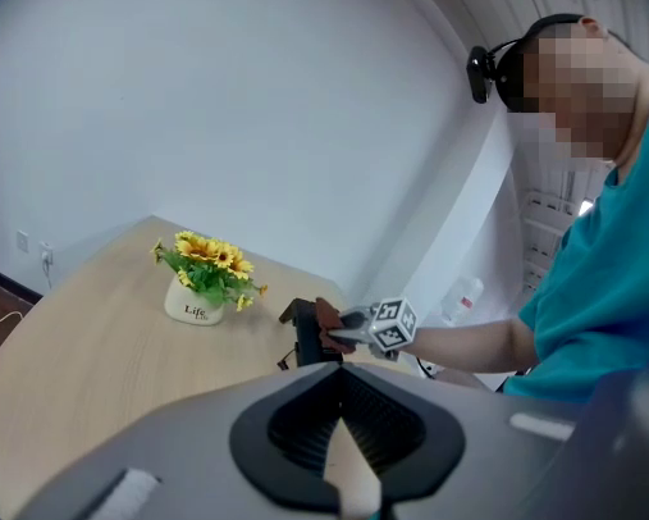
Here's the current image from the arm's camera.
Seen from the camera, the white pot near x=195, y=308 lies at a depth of 324 mm.
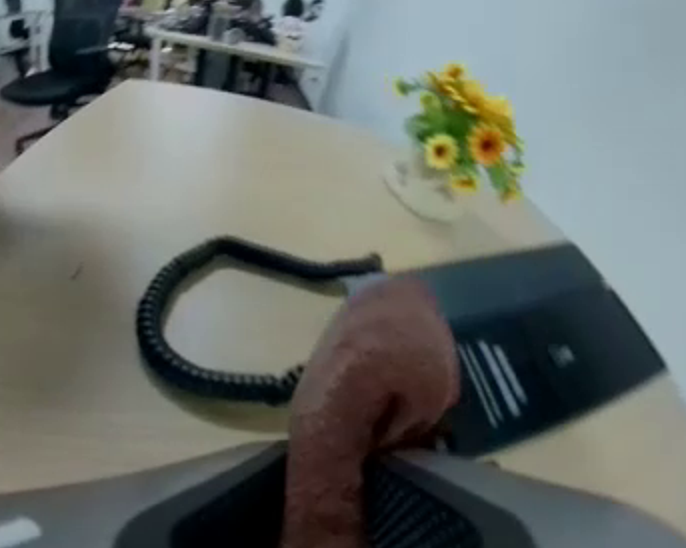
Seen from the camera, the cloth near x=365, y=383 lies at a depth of 100 mm.
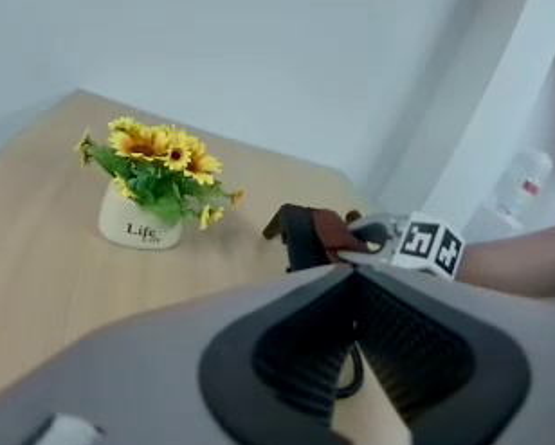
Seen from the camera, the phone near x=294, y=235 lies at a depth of 459 mm.
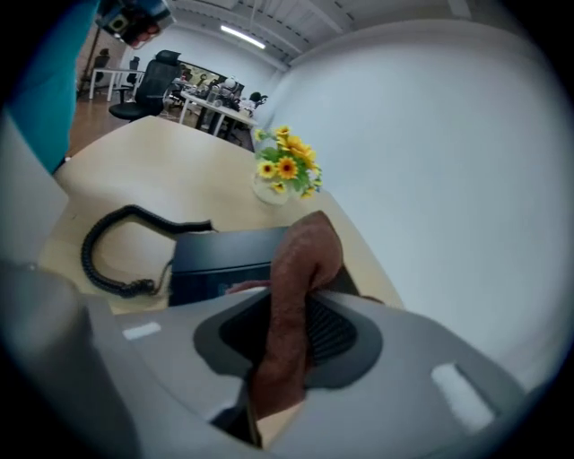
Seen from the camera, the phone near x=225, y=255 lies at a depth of 132 mm.
